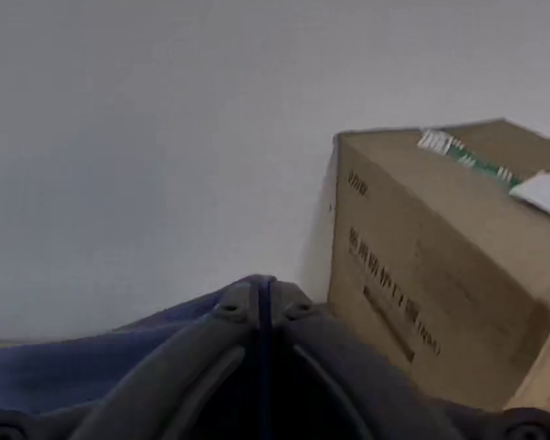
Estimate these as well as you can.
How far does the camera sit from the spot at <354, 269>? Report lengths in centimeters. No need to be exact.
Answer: approx. 85 centimeters
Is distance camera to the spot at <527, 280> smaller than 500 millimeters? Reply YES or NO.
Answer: YES
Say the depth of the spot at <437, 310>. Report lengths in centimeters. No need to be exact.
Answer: approx. 55 centimeters
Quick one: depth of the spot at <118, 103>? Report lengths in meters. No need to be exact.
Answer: approx. 0.66 meters
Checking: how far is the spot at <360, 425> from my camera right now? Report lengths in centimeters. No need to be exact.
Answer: approx. 6 centimeters
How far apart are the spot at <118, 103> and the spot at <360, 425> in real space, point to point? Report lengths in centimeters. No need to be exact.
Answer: approx. 73 centimeters
